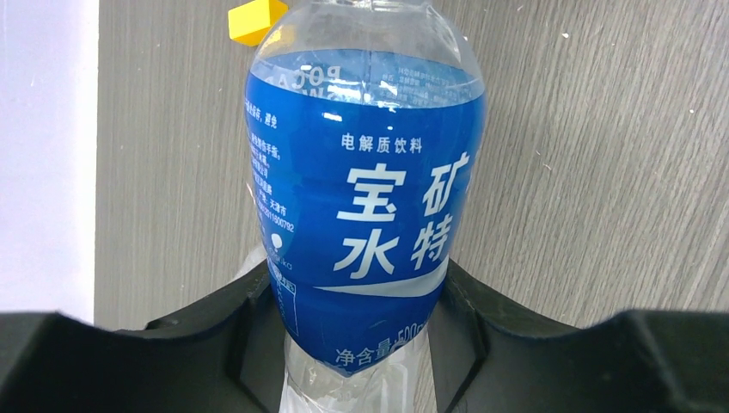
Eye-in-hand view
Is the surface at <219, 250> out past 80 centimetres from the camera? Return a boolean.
false
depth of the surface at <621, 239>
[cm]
21.4 centimetres
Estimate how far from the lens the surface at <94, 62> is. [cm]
50.8 centimetres
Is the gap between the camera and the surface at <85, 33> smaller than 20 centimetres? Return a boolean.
false
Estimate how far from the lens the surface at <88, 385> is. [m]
0.039 metres
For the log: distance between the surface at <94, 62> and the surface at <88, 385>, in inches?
24.5 inches
